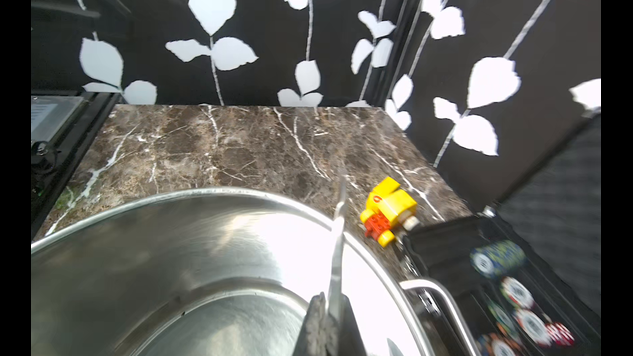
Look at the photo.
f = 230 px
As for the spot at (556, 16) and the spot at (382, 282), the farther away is the spot at (556, 16).
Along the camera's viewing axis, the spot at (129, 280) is 198 mm out.
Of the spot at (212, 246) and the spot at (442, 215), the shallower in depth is the spot at (212, 246).
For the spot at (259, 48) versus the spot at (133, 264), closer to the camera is the spot at (133, 264).
